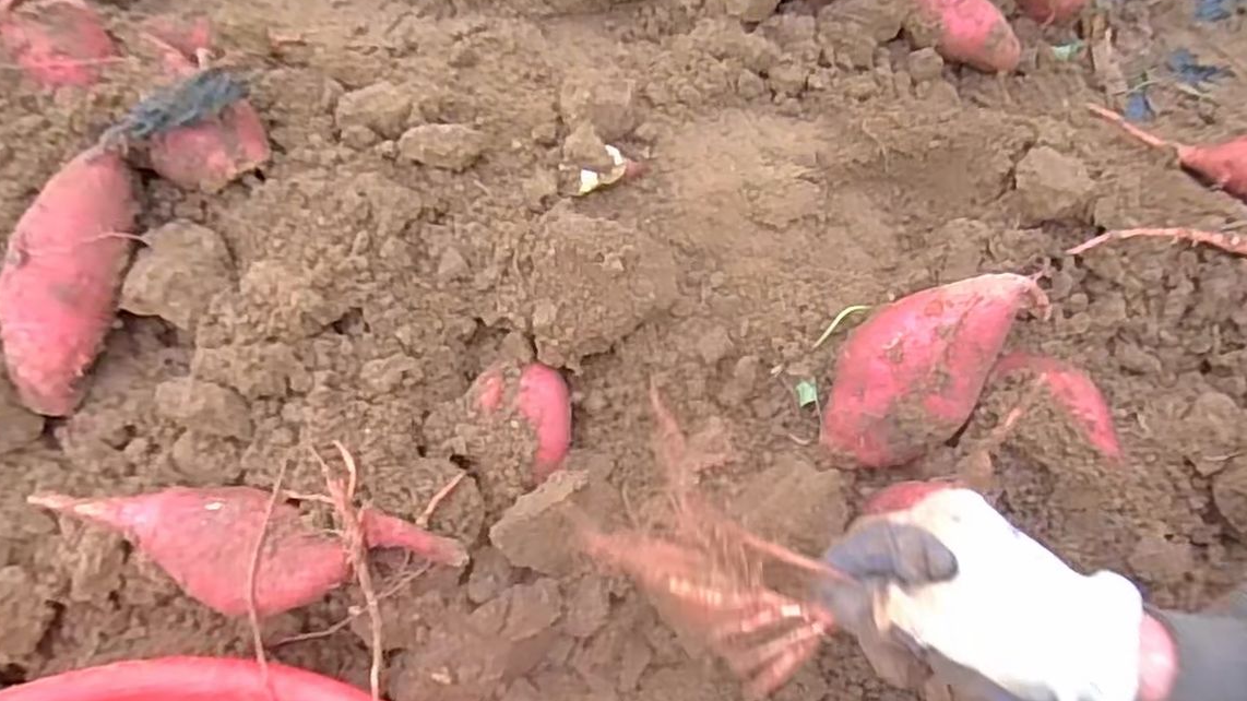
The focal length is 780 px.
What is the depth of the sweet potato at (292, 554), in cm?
43.7
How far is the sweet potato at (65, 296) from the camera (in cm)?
47.5
